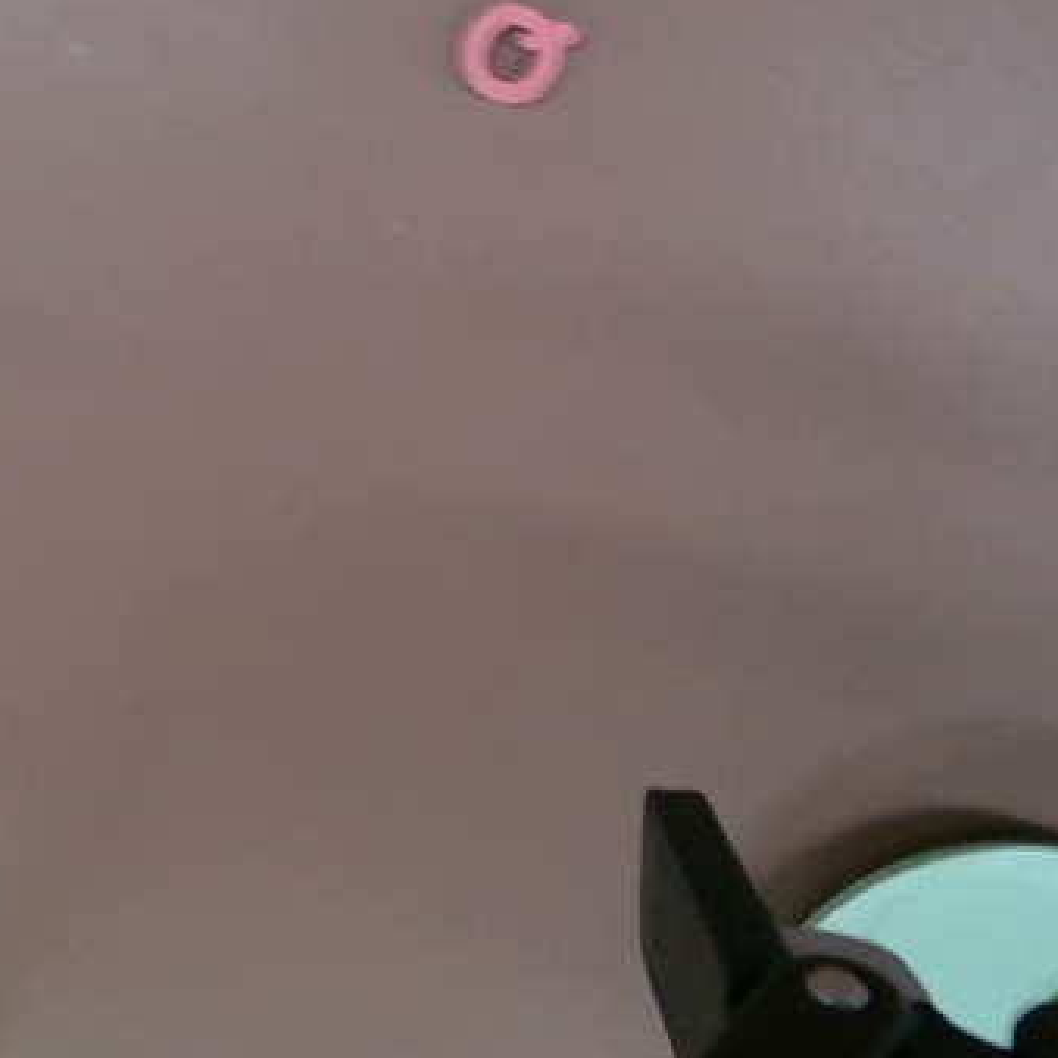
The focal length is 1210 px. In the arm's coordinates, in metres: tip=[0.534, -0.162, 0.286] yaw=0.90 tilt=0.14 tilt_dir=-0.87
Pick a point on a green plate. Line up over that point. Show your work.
Green plate: at (1003, 928)
Where the gripper would land: (372, 392)
Gap right in the image: about 0.254 m
Gap up in the image: about -0.227 m
Image right, in the arm's axes = (cos(yaw), sin(yaw)) = (cos(0.90), sin(0.90)) = (0.622, 0.783)
Image up, in the arm's axes = (-sin(yaw), cos(yaw)) = (-0.783, 0.622)
Move = gap right * image right + gap up * image up = 0.254 * (0.622, 0.783) + (-0.227) * (-0.783, 0.622) = (0.336, 0.058) m
Target = tip + move = (0.534, -0.162) + (0.336, 0.058) = (0.870, -0.104) m
Length of the move = sqrt(0.336^2 + 0.058^2) = 0.341 m
Lined up already (within 0.02 m)? 0.341 >= 0.02, so no
